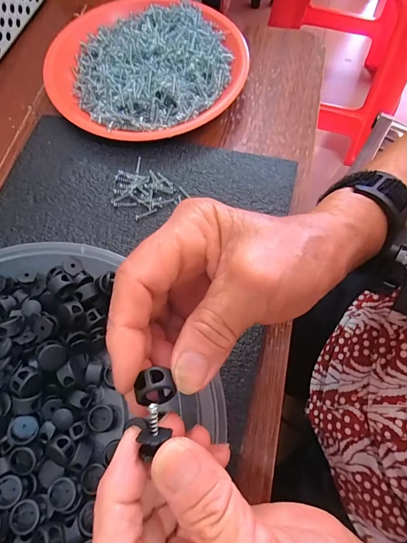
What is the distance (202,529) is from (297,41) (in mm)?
450

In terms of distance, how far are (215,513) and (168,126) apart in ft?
0.971

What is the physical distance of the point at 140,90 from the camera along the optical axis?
1.062 ft

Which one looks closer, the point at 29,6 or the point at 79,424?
the point at 79,424

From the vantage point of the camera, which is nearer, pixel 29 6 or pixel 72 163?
pixel 72 163

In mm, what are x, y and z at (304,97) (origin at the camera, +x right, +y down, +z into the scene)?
(104, -178, 358)

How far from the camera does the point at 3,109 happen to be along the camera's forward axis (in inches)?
14.14

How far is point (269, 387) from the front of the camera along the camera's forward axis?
248 millimetres

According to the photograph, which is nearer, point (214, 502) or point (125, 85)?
point (214, 502)

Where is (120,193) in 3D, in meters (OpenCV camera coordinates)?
(-0.072, -0.068, 0.302)

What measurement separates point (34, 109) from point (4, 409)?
0.292m

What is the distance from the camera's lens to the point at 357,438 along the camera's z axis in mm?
275

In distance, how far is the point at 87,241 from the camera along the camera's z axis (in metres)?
0.289

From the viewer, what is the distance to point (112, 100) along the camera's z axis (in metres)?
0.325

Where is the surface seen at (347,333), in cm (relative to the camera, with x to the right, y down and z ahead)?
(13.5, 5.8, 32.4)

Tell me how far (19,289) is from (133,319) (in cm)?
15.5

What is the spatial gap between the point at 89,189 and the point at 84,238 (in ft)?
0.156

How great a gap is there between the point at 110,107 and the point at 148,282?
24.5 cm

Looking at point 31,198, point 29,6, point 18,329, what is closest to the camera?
point 18,329

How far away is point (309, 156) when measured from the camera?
0.335 meters

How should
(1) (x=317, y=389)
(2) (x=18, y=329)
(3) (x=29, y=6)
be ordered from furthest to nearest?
(3) (x=29, y=6), (1) (x=317, y=389), (2) (x=18, y=329)

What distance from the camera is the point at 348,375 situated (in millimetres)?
299

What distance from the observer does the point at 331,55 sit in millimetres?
1085
